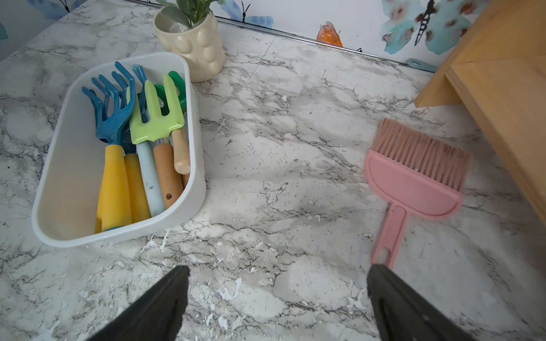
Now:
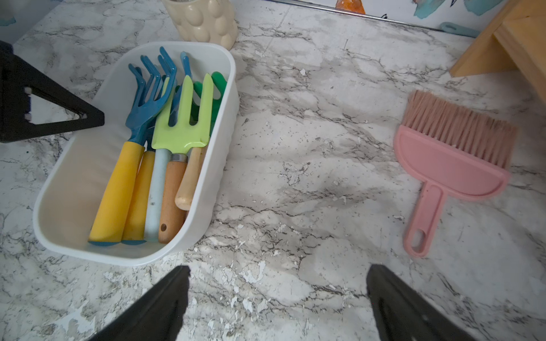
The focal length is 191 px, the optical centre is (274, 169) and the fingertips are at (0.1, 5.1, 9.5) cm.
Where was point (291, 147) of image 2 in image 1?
[271, 167]
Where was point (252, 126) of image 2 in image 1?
[235, 147]
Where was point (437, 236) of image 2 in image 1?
[401, 253]
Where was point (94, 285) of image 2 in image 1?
[68, 304]
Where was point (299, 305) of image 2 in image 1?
[273, 321]
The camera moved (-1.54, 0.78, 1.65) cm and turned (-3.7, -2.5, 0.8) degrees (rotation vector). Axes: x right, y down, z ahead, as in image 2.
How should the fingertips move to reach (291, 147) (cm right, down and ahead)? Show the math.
In image 1: (271, 167)
Lens distortion: small
With the camera's turn undone = (271, 167) rotated by (3.7, 2.5, -0.8) degrees = (279, 155)
Parallax in x = 279 - 291 = -12 px
Pixels from centre = 279 - 274 = 5 px
Depth = (focal length * move right - pixels from centre * move ahead) / parallax = (191 * (-1.54) - 5 * 1.65) / (-12) = (-294.14 - 8.25) / (-12) = -302.39 / (-12) = 25.2 cm
Right of the camera: about 2.3 cm
Down from the camera: about -2.7 cm
Offset = (right, down, depth) - fingertips = (2.3, -2.7, 25.2) - (0.1, 5.1, 9.5) = (2.2, -7.8, 15.7) cm
If I closed now, would that point be between the fingertips? no
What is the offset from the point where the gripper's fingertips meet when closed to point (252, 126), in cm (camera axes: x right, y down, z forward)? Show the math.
In image 1: (235, 147)
Lens distortion: small
With the camera's turn undone = (235, 147) rotated by (3.7, 2.5, -0.8) degrees = (243, 135)
Parallax in x = 243 - 252 = -9 px, too small to triangulate
Estimated depth: about 27.0 cm
Right of the camera: about -3.0 cm
Down from the camera: about -5.6 cm
Offset = (right, down, depth) - fingertips = (-3.0, -5.6, 27.0) - (0.1, 5.1, 9.5) = (-3.1, -10.7, 17.5) cm
If I closed now, would that point be between the fingertips? no
